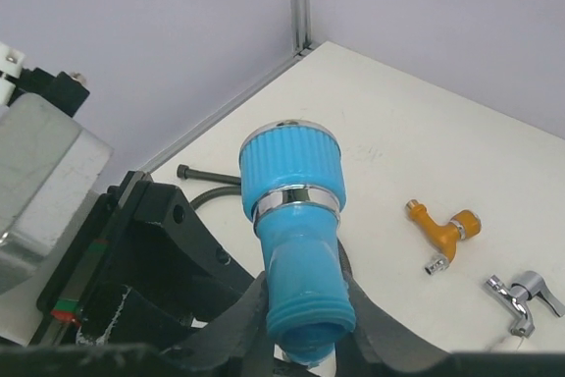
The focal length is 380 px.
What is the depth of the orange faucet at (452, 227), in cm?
50.7
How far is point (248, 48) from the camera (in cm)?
77.3
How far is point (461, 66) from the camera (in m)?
0.687
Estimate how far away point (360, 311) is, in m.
0.101
